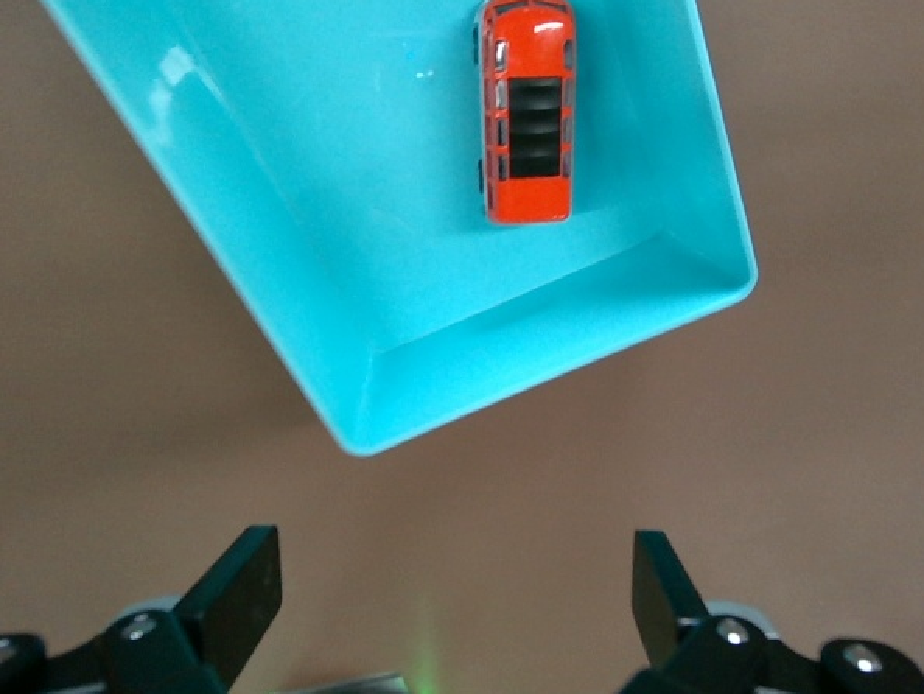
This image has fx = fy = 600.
Input: How far must I translate sideways so my jaws align with the blue box at (291,84)? Measure in cm.
Output: 10.7 to the left
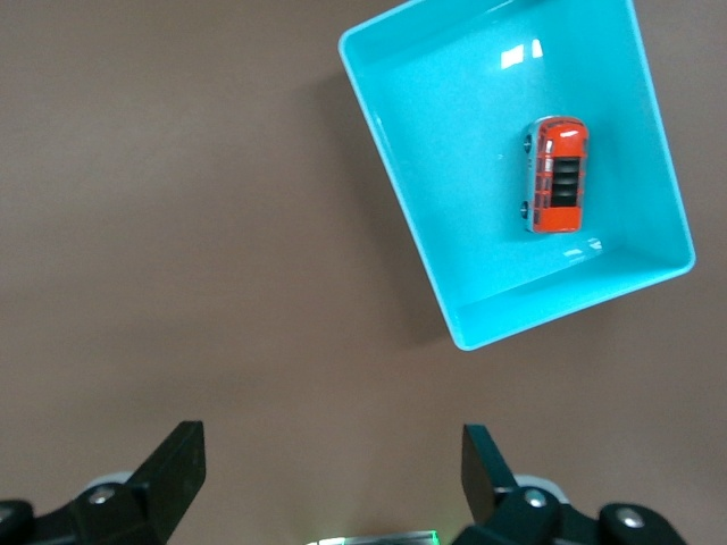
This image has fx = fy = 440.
Input: How far must I translate sideways so my jaws align with the blue box at (452,76)? Measure in cm.
Output: 10.8 to the right
